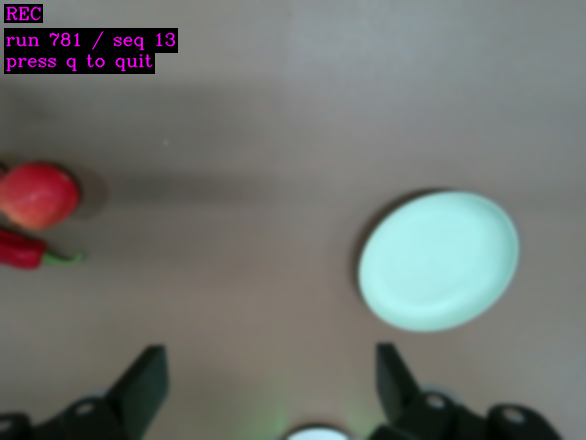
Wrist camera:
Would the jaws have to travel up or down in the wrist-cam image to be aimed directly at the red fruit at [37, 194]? Up
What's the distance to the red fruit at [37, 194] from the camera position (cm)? ~40.0 centimetres
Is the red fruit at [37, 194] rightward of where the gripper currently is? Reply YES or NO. NO
